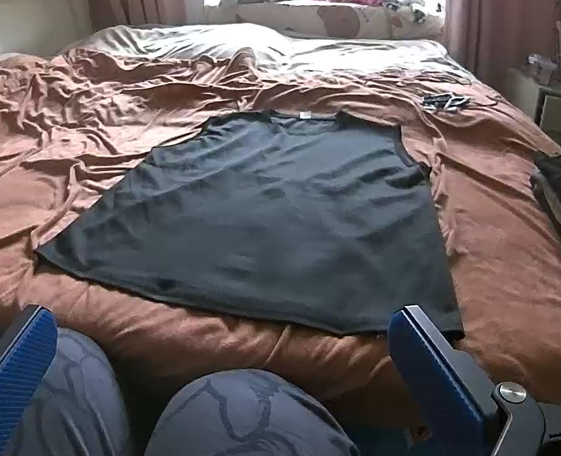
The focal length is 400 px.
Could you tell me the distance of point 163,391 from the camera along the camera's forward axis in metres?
0.31

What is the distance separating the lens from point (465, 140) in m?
0.66

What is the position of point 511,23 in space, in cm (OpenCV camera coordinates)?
(94.1, -75.7, 124.4)

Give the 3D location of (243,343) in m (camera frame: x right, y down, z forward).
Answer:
(-0.027, 0.091, 0.307)

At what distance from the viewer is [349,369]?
30.0 centimetres

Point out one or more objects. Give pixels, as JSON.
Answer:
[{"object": "cable", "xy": [445, 101]}]

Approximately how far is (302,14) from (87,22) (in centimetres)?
93.4

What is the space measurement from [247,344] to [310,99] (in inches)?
21.87

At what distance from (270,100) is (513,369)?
0.62 m

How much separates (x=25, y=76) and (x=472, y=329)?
1.02 meters

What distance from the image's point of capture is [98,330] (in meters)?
0.30

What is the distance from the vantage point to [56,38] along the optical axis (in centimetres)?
130.6

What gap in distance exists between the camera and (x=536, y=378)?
12.62 inches

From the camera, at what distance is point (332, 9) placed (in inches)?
50.76

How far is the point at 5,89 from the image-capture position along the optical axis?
2.430 ft
